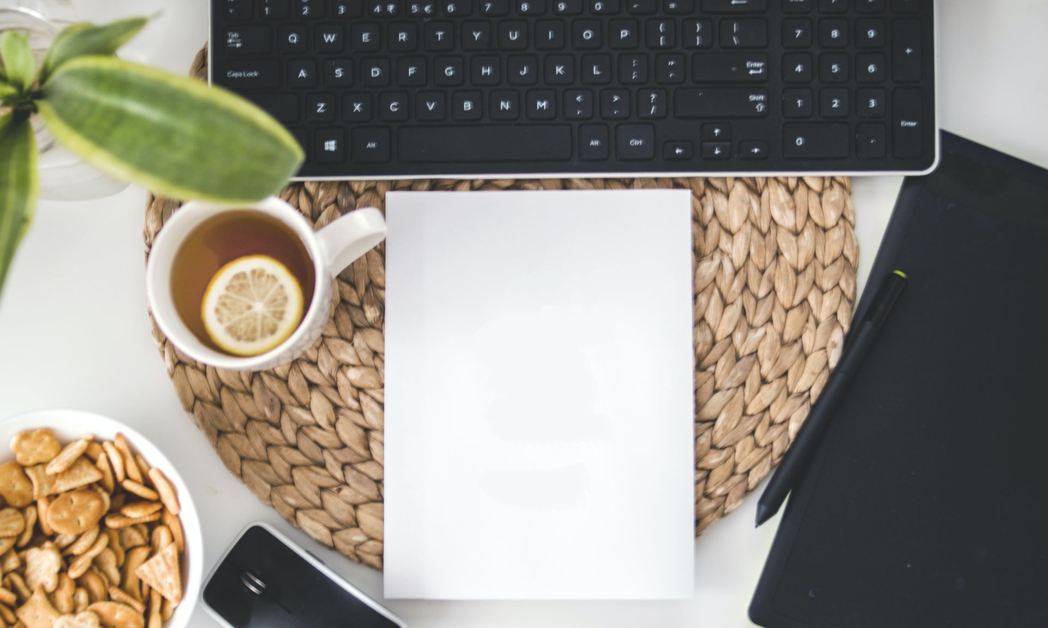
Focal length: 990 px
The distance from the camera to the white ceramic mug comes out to 453 mm.
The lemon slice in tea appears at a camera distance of 488 mm.
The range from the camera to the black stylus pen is 534 mm.
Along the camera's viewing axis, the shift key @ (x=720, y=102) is 525 mm out.
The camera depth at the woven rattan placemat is 544 mm.
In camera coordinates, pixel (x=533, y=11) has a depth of 523 mm.
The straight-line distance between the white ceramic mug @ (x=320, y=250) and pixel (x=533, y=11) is 178 mm.
